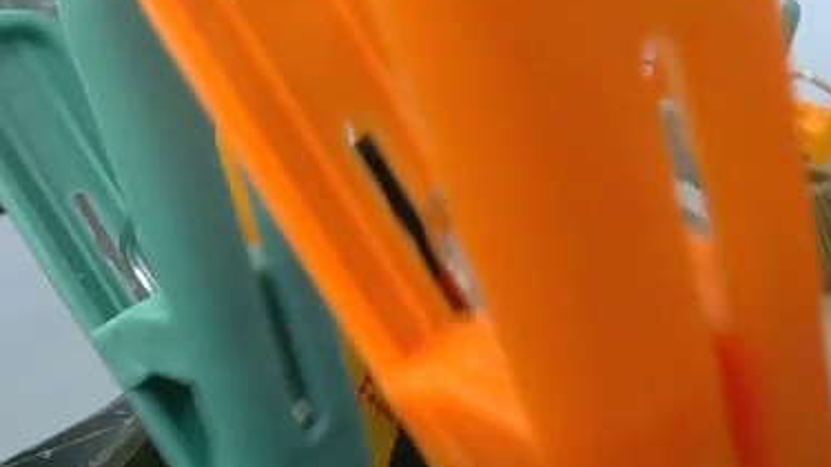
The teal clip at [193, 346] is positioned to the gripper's left.
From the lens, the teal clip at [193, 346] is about 7 cm away.
